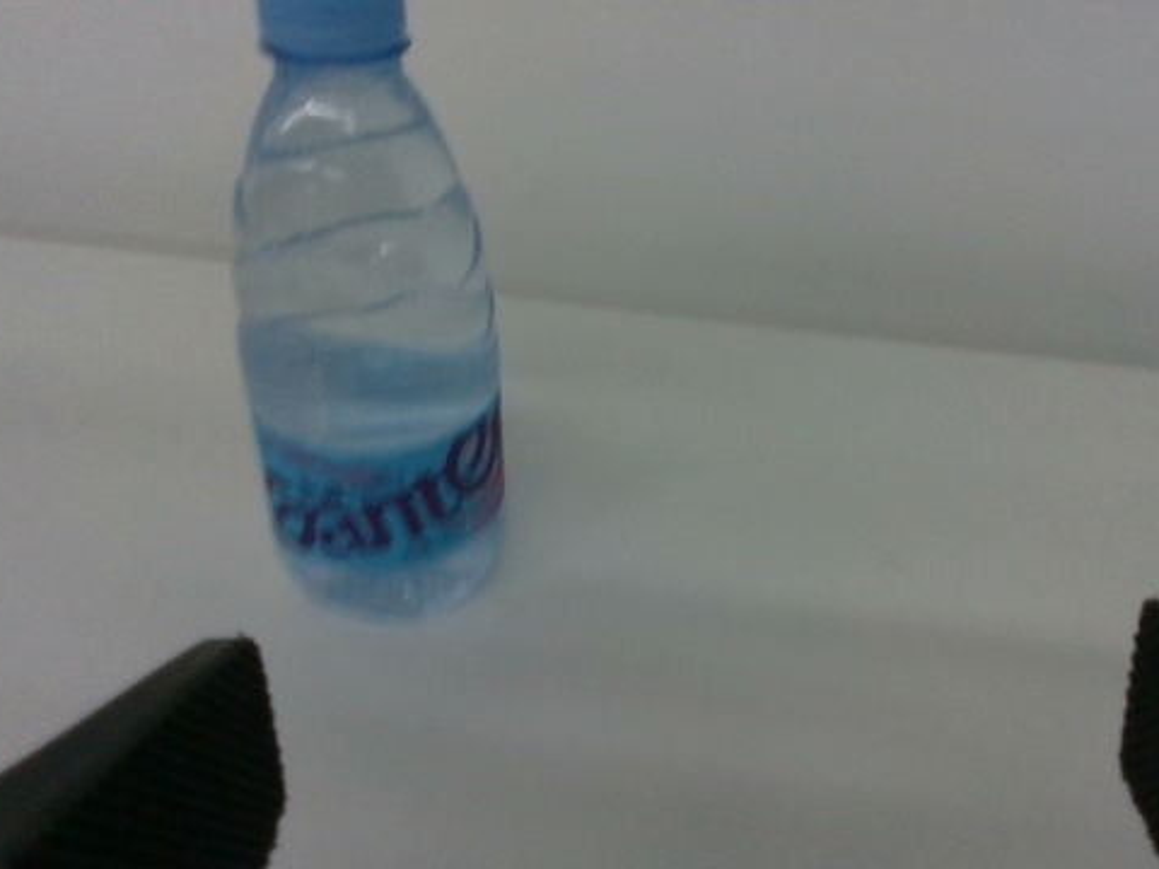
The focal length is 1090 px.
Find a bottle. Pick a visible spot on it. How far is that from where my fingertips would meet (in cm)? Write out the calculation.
Where the fingertips would meet: at (709, 734), depth ≈ 11.9 cm
Bottle: at (365, 336), depth ≈ 26.1 cm
Ahead = object depth - fingertip depth = 26.1 - 11.9 = 14.2 cm
Right of the fingertips ≈ -7.3 cm
Down from the fingertips ≈ -5.7 cm
Total distance = √(ahead² + right² + down²) = √(14.2² + (-7.3)² + (-5.7)²) = 17.0 cm
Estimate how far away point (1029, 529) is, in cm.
37.2
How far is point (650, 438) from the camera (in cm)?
40.1
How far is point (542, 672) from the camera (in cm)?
30.3
